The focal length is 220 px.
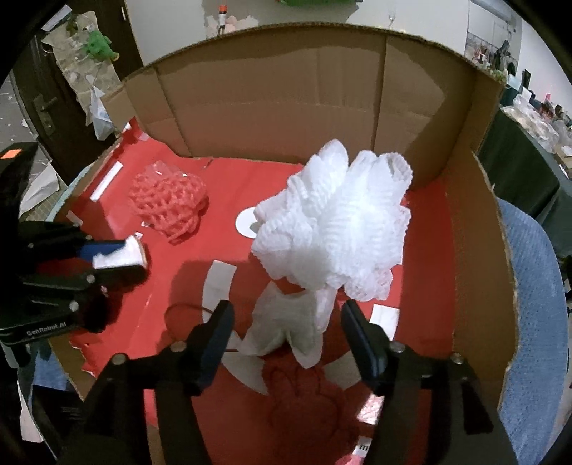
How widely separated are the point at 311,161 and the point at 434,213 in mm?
114

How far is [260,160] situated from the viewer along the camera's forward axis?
0.720ft

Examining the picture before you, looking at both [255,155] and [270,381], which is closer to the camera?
[270,381]

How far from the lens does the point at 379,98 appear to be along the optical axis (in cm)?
12.4

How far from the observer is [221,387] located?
0.372ft

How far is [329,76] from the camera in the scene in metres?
0.122

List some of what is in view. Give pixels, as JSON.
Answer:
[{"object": "blue fleece cloth", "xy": [532, 286]}, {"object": "dark door", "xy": [43, 104]}, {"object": "green plush toy", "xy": [99, 44]}]

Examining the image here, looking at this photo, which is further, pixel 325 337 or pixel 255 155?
pixel 255 155

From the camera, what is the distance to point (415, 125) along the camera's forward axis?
128 millimetres

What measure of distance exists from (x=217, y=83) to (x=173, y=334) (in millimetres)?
210

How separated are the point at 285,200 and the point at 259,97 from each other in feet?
0.365

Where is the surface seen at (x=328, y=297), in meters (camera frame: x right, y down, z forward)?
(0.023, 0.027, 0.118)

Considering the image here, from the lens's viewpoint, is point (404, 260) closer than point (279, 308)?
No

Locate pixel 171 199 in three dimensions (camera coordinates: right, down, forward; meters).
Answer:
(-0.084, -0.036, 0.141)

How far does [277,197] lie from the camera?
0.418 ft

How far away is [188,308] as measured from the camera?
0.142 meters

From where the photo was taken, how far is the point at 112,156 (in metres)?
0.185

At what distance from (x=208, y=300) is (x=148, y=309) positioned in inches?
2.20
